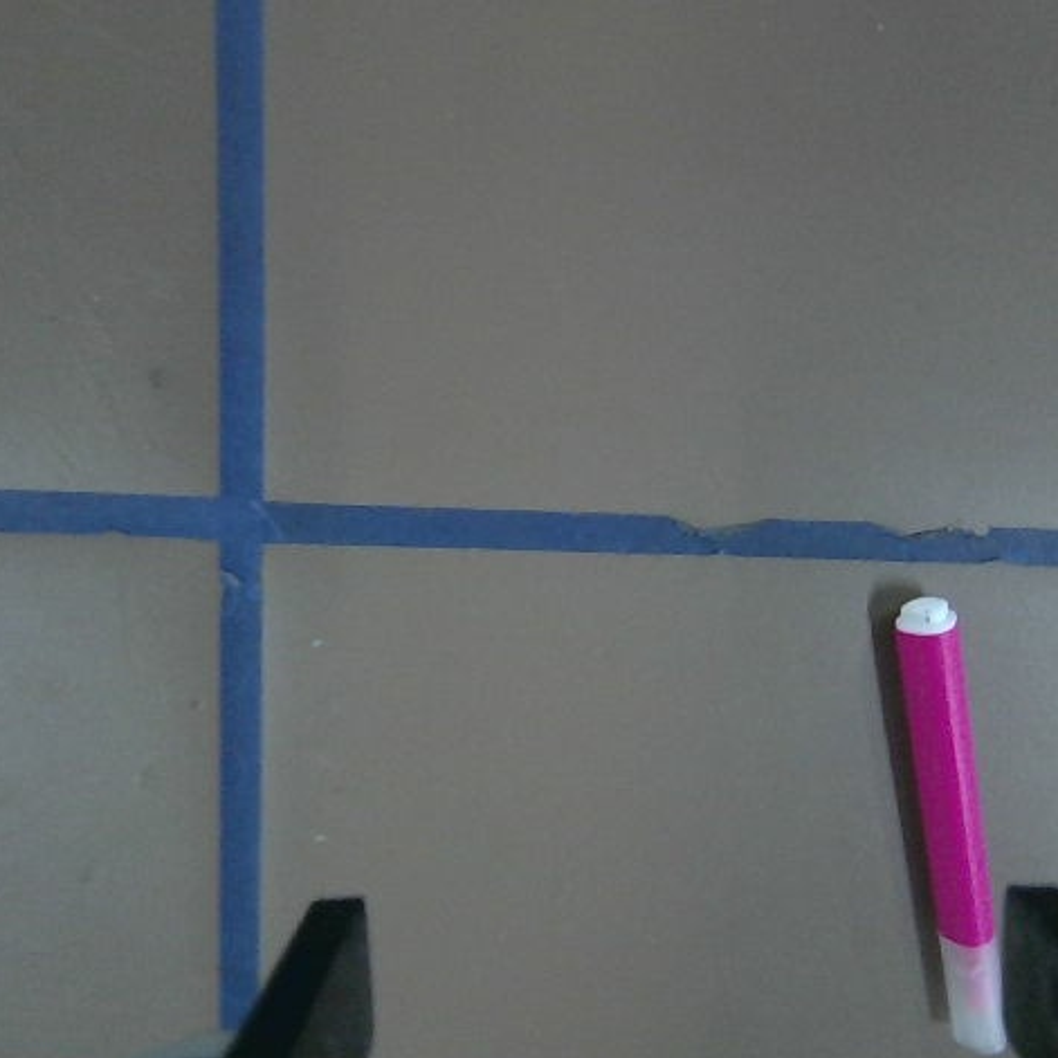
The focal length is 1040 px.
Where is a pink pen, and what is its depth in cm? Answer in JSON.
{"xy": [928, 641], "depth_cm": 26.1}
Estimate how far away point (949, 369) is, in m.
0.261
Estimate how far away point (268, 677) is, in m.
0.253
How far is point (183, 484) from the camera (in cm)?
24.0
